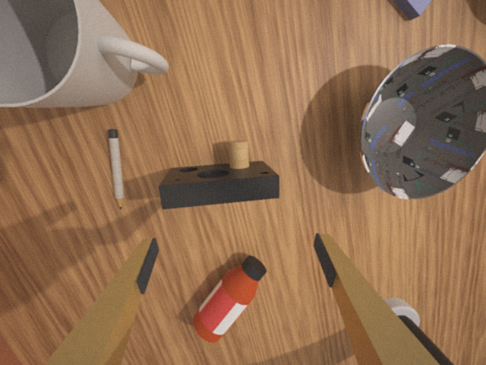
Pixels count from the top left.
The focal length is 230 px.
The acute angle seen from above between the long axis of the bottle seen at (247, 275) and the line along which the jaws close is 53°.
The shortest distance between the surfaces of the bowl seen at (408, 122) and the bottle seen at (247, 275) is 16.1 centimeters.
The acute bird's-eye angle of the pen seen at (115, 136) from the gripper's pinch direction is 86°.
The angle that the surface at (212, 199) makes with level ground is 0°.
